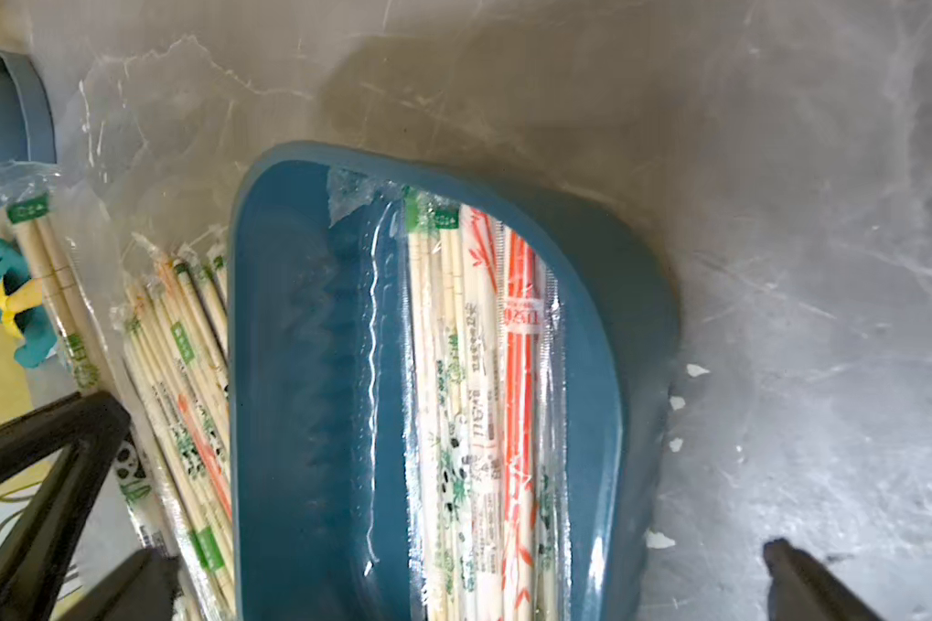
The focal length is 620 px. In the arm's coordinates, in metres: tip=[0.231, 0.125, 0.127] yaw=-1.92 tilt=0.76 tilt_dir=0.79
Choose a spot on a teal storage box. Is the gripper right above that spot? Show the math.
Teal storage box: at (319, 438)
Where the gripper would land: (718, 353)
Error right in the image ~ -0.165 m
Error up in the image ~ -0.073 m
Image right, in the arm's axes = (cos(yaw), sin(yaw)) = (cos(-1.92), sin(-1.92)) = (-0.342, -0.940)
Image up, in the arm's axes = (-sin(yaw), cos(yaw)) = (0.940, -0.342)
Move = error right * image right + error up * image up = -0.165 * (-0.342, -0.940) + (-0.073) * (0.940, -0.342) = (-0.012, 0.180) m
Goal = tip + move = (0.231, 0.125) + (-0.012, 0.180) = (0.219, 0.305) m
Distance to move = sqrt((-0.012)**2 + 0.180**2) = 0.180 m
Lined up (within 0.02 m)? 0.180 >= 0.02, so no
